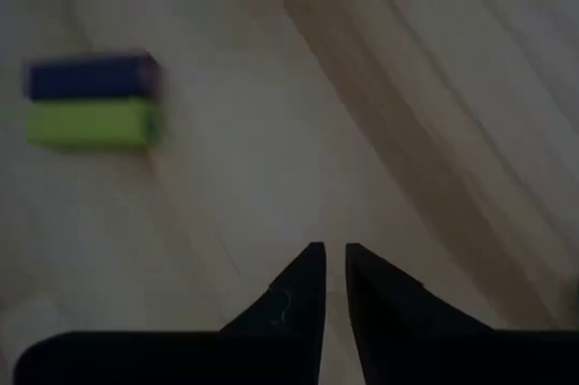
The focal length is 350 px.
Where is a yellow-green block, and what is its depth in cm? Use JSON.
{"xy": [109, 122], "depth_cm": 19.2}
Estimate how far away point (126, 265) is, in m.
0.20
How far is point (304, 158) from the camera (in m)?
0.19
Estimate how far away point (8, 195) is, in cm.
21.4
